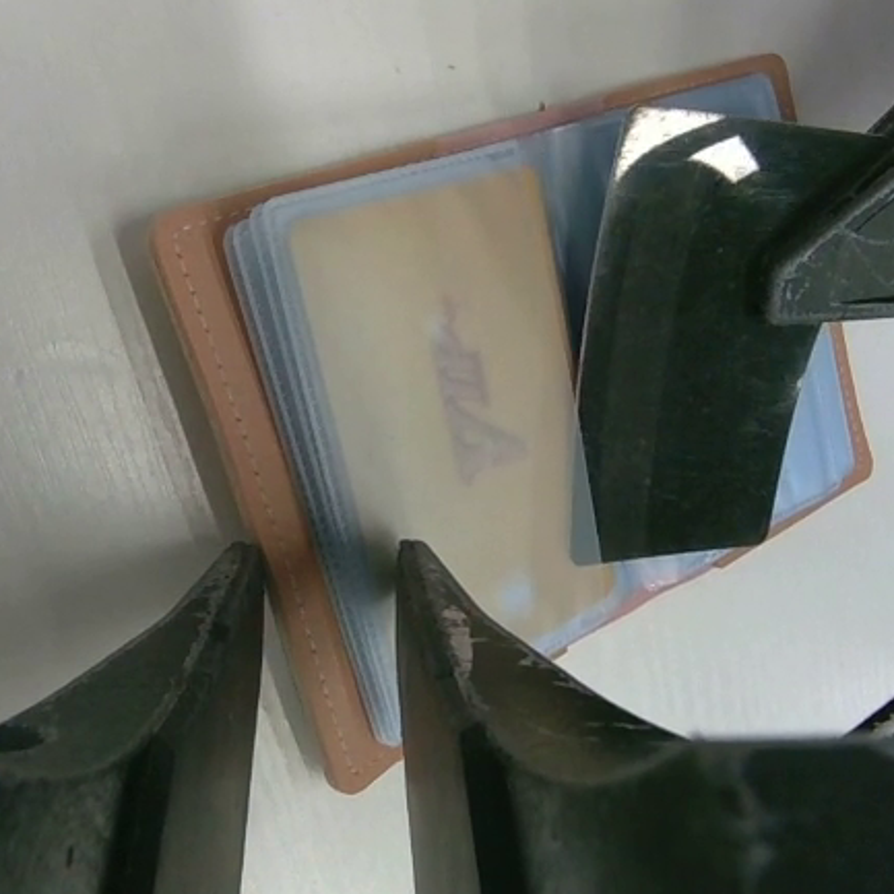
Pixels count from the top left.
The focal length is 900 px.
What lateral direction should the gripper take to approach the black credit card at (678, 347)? right
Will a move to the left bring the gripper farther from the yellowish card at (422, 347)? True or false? true
